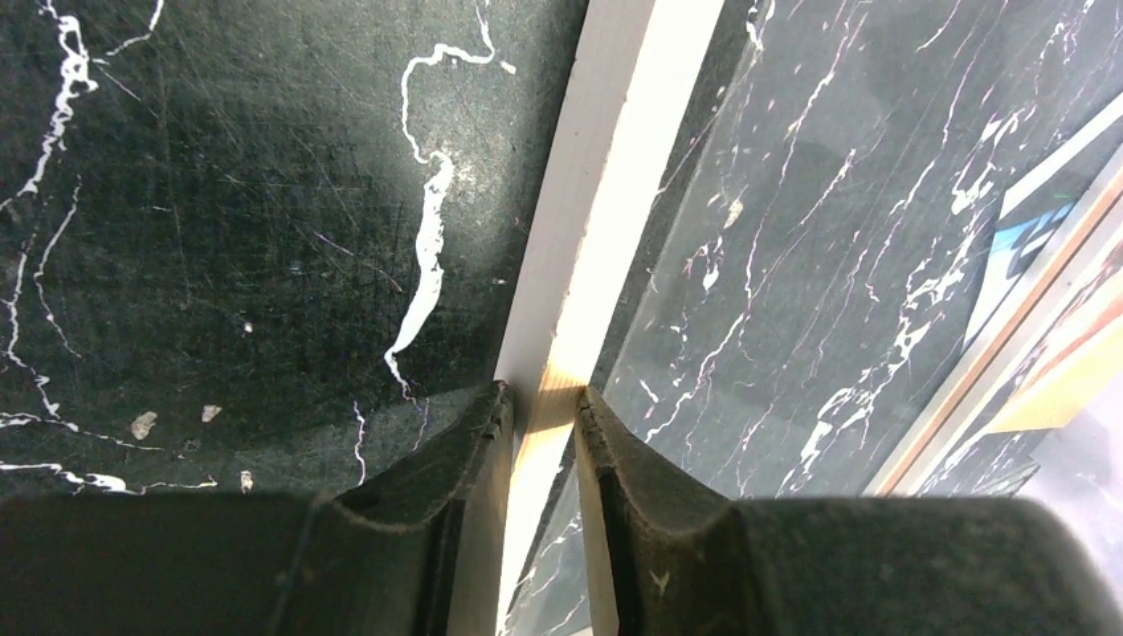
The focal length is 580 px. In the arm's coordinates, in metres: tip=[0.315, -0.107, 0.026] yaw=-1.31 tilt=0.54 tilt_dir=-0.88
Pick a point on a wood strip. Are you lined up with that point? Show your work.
Wood strip: pixel (645, 36)
Spot straight below the gripper: (542, 391)
Error right in the picture: about 0.022 m
Error up in the picture: about 0.083 m
Picture right, in the arm's axes = (cos(yaw), sin(yaw)) = (cos(-1.31), sin(-1.31)) = (0.258, -0.966)
Picture up, in the arm's axes = (-sin(yaw), cos(yaw)) = (0.966, 0.258)
Move = error right * picture right + error up * picture up = 0.022 * (0.258, -0.966) + 0.083 * (0.966, 0.258) = (0.086, 0.000) m
Goal = tip + move = (0.315, -0.107) + (0.086, 0.000) = (0.401, -0.107) m
Distance to move = sqrt(0.086^2 + 0.000^2) = 0.086 m
Lined up (within 0.02 m)? 0.086 >= 0.02, so no
